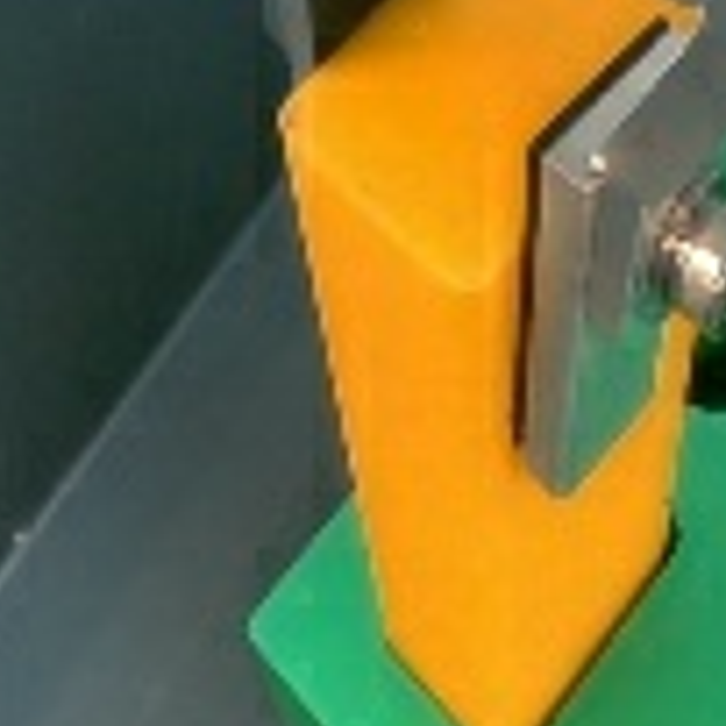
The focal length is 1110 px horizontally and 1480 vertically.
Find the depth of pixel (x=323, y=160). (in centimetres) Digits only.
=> 12.5
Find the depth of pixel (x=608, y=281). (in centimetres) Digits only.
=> 11.6
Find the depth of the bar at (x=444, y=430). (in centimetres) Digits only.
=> 13.4
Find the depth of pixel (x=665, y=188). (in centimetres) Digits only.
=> 11.1
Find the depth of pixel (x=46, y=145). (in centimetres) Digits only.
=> 28.2
